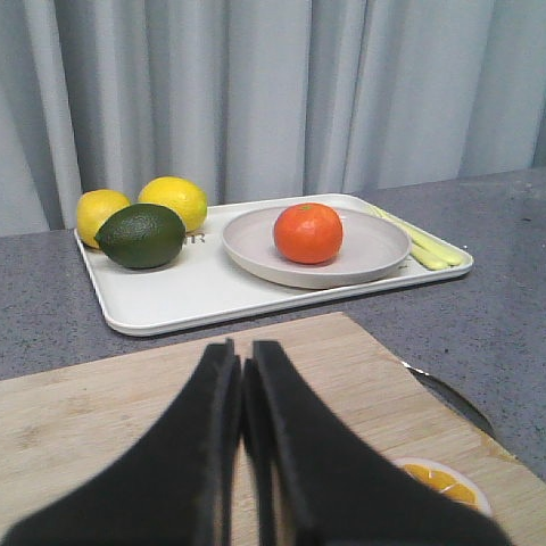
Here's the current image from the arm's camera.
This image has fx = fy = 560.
What's the camera depth reading for the orange at column 307, row 228? Tell me briefly.
I'd say 54 cm.
For a 3 cm opening, is the orange at column 307, row 228 narrow enough? Yes or no?
no
Which is closer to the camera if you compare the tray at column 201, row 289 and the plate at column 375, row 245? Tell me briefly.
It's the tray.
